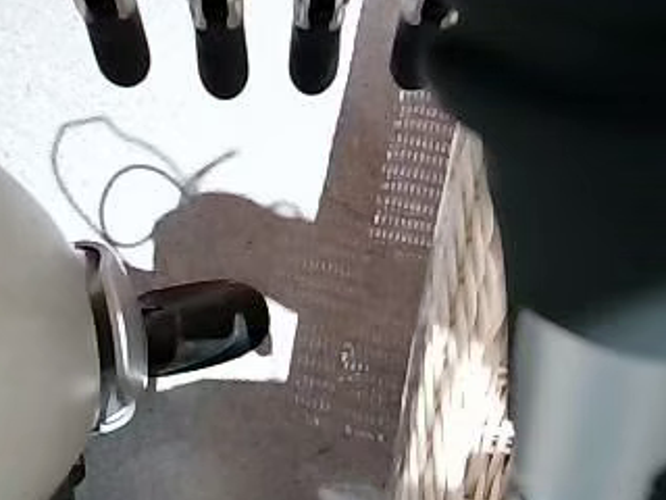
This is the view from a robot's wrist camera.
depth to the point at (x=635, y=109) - 2 inches
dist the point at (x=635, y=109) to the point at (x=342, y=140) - 18 inches
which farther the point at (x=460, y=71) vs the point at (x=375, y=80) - the point at (x=375, y=80)
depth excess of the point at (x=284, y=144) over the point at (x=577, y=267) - 18 inches
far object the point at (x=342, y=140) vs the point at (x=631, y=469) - the point at (x=342, y=140)
